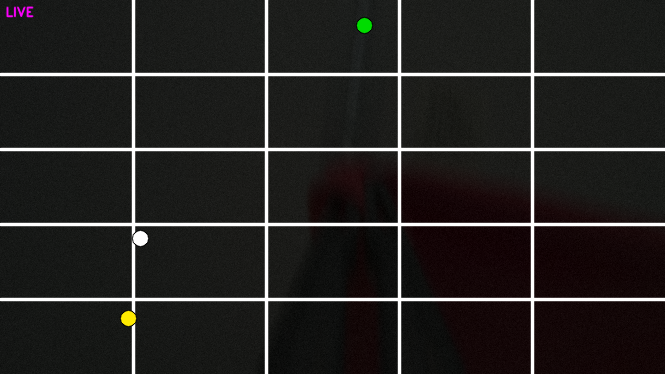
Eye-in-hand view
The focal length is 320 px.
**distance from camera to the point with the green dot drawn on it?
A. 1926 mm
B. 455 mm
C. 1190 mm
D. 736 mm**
B. 455 mm

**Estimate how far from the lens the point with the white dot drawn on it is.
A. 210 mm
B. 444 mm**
B. 444 mm

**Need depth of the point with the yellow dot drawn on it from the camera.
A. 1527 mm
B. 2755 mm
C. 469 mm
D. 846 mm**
C. 469 mm

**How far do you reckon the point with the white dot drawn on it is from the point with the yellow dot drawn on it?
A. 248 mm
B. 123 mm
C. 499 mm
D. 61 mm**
B. 123 mm

